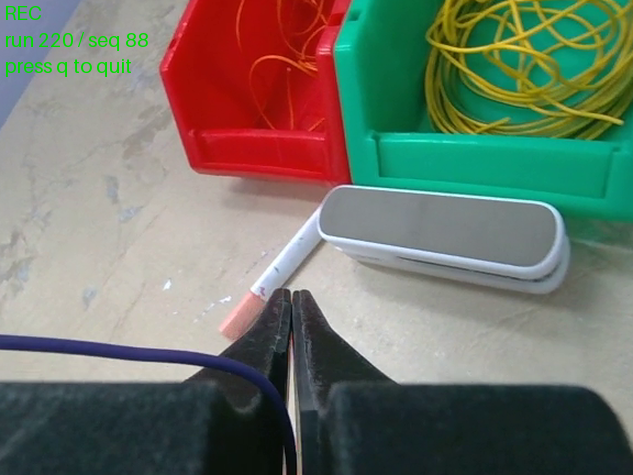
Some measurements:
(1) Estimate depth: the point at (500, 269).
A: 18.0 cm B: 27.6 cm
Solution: A
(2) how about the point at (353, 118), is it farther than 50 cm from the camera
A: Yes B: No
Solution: B
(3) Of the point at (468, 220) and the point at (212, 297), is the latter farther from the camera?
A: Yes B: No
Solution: A
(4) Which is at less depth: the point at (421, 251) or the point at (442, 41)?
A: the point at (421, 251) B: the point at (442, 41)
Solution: A
